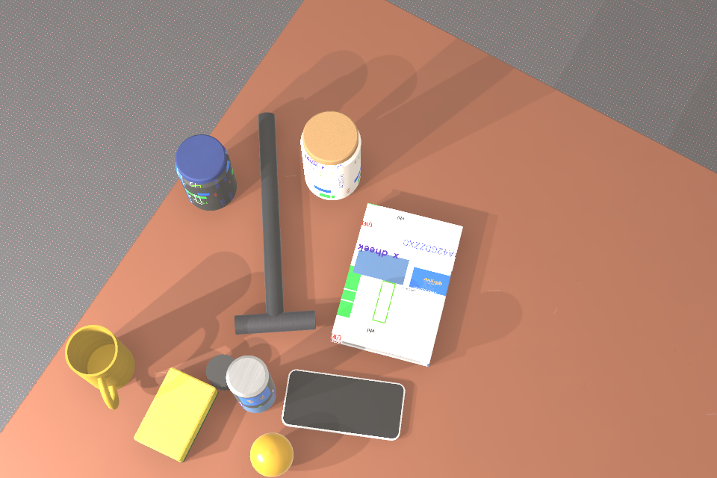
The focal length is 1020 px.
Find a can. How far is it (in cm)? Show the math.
Position in the image: (251, 384)
Endpoints: (233, 393), (269, 375)
Size in pixels = √((269 − 233)² + (393 − 375)²) = 40 px
True size ≈ 4.9 cm
Depth = focal length × true size / size in pixels = 1020 × 4.9 / 40 = 125.0 cm
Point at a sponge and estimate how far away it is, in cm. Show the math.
Position in the image: (176, 414)
Endpoints: (157, 451), (195, 378)
Size in pixels = √((195 − 157)² + (451 − 378)²) = 82 px
True size ≈ 10.6 cm
Depth = focal length × true size / size in pixels = 1020 × 10.6 / 82 = 131.9 cm
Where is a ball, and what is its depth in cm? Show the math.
Position in the image: (271, 455)
Endpoints: (256, 439), (287, 470)
Size in pixels = √((287 − 256)² + (470 − 439)²) = 44 px
True size ≈ 5.6 cm
Depth = focal length × true size / size in pixels = 1020 × 5.6 / 44 = 129.8 cm
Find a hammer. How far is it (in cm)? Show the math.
Position in the image: (272, 247)
Endpoints: (261, 113), (275, 331)
Size in pixels = √((275 − 261)² + (331 − 113)²) = 218 px
True size ≈ 32.6 cm
Depth = focal length × true size / size in pixels = 1020 × 32.6 / 218 = 152.5 cm
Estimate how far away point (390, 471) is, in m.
1.35
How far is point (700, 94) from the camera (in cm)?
248.0
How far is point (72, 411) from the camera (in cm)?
137.6
